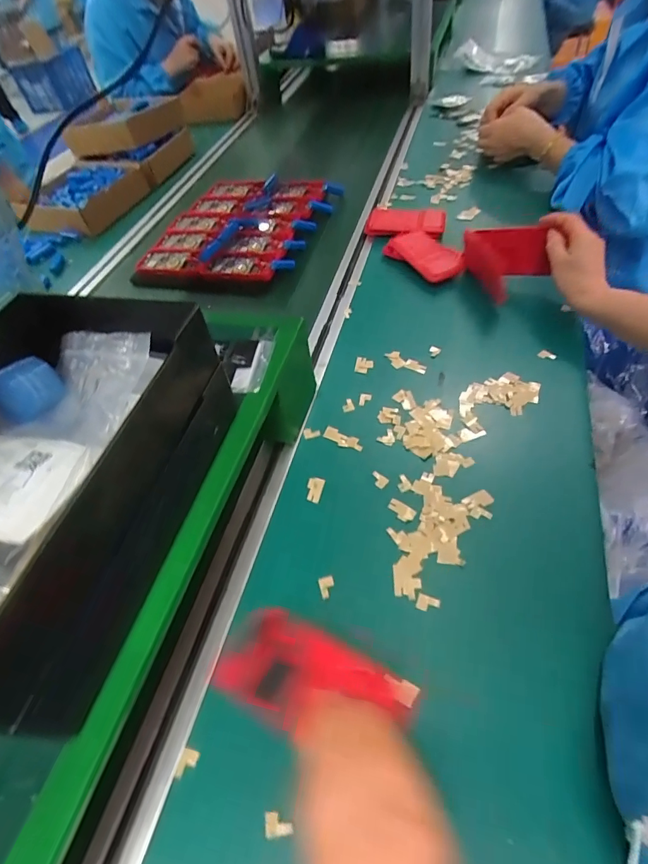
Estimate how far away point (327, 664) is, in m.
0.292
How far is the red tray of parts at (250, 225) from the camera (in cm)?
82.0
